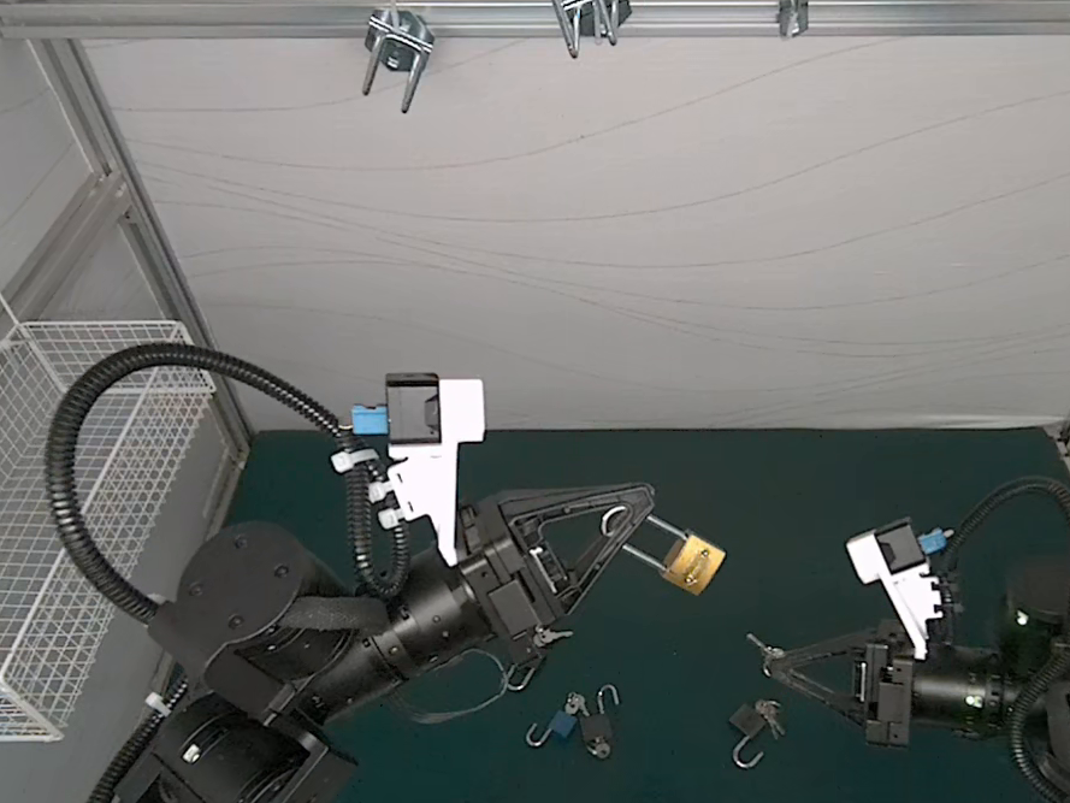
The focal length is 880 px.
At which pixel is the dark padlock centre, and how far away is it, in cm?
(598, 742), 94.2 cm
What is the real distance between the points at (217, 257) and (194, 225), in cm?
4.1
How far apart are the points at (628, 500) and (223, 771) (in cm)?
23.6
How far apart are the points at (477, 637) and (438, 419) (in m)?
0.111
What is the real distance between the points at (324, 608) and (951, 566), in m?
0.423
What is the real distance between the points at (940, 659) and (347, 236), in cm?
81.4
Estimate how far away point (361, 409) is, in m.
0.422
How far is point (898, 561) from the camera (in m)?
0.599
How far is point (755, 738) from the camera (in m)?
0.947
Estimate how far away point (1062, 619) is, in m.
0.516
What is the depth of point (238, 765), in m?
0.411
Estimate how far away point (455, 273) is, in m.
1.080
